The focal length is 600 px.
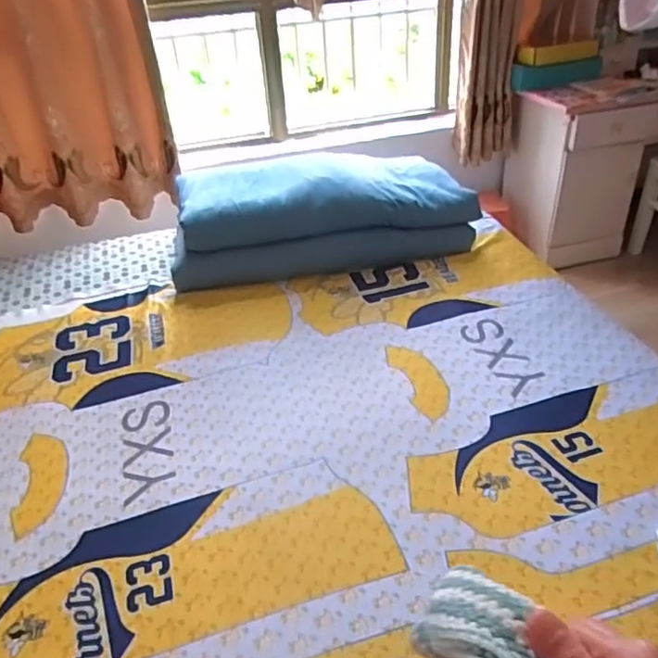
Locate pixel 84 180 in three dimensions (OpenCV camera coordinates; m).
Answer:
(-0.942, -0.574, 2.330)

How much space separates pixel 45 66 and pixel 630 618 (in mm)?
2329

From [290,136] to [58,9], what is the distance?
1.020 meters

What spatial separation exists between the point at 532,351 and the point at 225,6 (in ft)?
6.496

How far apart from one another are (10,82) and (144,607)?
6.443 ft

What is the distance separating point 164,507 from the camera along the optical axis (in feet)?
3.351

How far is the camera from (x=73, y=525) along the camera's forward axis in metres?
1.008

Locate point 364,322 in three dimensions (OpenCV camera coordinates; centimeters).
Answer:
(8.6, -1.7, 145.2)

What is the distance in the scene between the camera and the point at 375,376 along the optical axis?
128.4cm

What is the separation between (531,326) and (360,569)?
76.0 cm

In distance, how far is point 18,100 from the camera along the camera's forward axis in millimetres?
2148

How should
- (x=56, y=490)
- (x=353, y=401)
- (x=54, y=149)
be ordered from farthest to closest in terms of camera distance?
(x=54, y=149)
(x=353, y=401)
(x=56, y=490)

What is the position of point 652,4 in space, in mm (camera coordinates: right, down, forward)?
(1157, -1160, 2149)

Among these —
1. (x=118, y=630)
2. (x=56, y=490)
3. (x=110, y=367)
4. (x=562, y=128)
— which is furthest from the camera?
(x=562, y=128)

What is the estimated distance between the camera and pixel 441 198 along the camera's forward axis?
1678 mm

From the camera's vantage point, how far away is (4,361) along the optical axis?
1.391 meters

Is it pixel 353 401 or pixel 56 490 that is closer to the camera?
pixel 56 490

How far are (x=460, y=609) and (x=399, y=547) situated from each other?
0.642m

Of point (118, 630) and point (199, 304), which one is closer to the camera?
point (118, 630)

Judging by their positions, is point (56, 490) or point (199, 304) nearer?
point (56, 490)

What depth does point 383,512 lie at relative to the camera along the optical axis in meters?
0.990

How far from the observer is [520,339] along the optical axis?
4.511ft

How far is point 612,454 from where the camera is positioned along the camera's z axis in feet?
3.433
